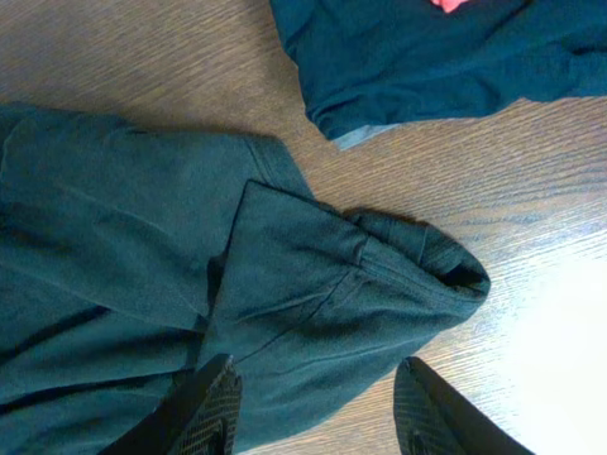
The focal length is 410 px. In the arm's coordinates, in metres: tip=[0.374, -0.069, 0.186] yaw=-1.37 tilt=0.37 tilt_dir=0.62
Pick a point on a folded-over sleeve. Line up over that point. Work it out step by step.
Folded-over sleeve: pixel (344, 291)
Spot straight below the gripper: (358, 255)
Gap right in the picture ≈ -0.009 m
Gap up in the picture ≈ -0.026 m
Picture right, in the arm's axes = (cos(yaw), sin(yaw)) = (cos(-1.37), sin(-1.37)) = (0.199, -0.980)
Picture up, in the arm's axes = (-sin(yaw), cos(yaw)) = (0.980, 0.199)
Move = gap right × picture right + gap up × picture up = -0.009 × (0.199, -0.980) + (-0.026) × (0.980, 0.199) = (-0.027, 0.004) m
Goal = tip + move = (0.374, -0.069) + (-0.027, 0.004) = (0.347, -0.065) m
Length of the move = √((-0.027)² + 0.004²) = 0.027 m
Lined up to begin with (within 0.02 m)? 0.027 ≥ 0.02, so no
